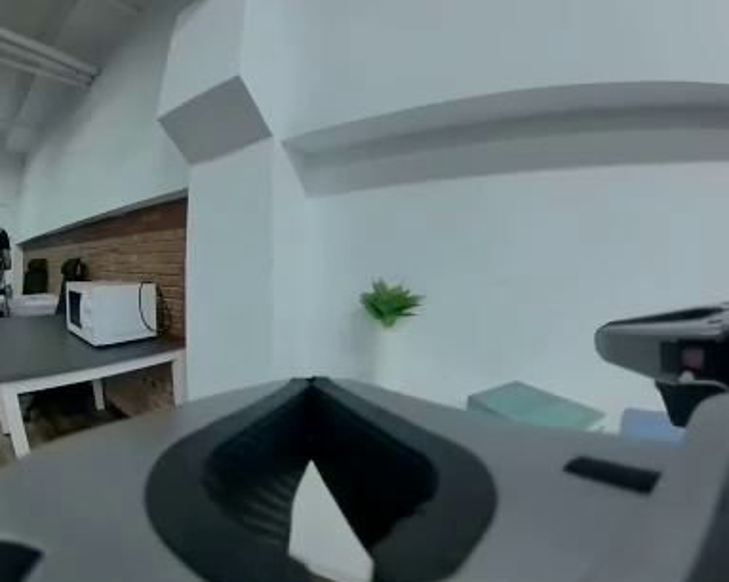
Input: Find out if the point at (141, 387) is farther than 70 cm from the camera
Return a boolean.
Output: True
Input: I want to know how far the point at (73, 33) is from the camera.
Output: 95.2 cm.
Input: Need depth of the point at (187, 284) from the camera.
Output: Its depth is about 84.8 cm.
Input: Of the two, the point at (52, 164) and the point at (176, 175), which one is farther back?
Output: The point at (52, 164) lies farther out.
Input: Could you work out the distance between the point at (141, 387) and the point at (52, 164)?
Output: Looks like 262.5 cm.
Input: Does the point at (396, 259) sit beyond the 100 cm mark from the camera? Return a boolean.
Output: False
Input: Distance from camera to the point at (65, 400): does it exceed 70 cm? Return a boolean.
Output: True
